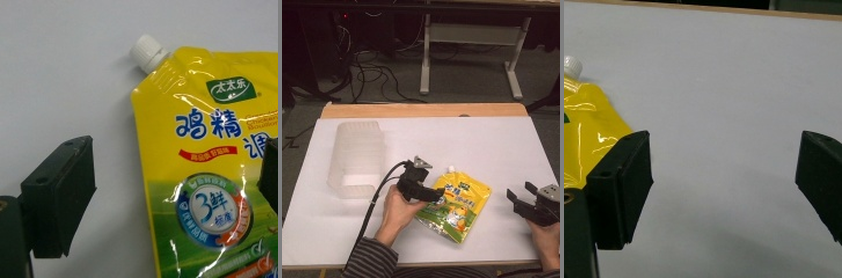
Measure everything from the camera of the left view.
I'm about to grab the white cap at column 148, row 52. How wide is it? Measure in m.
Answer:
roughly 0.020 m
the depth at the pouch at column 231, row 156? Measure in m.
Answer:
roughly 0.157 m
